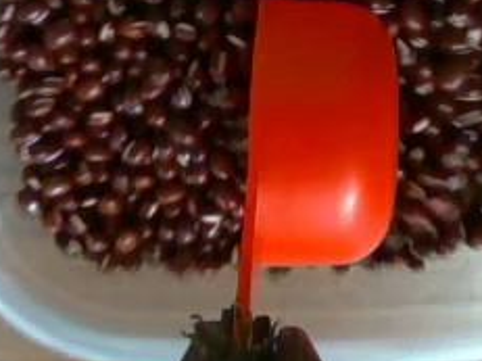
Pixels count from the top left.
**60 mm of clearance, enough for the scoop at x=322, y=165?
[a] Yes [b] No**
a

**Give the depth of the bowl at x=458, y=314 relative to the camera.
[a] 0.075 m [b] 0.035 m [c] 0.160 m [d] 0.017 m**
c

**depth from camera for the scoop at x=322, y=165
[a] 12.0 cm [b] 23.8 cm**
a

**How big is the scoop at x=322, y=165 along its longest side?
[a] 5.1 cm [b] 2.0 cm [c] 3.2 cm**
a

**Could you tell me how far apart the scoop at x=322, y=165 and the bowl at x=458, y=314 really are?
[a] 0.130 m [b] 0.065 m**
b

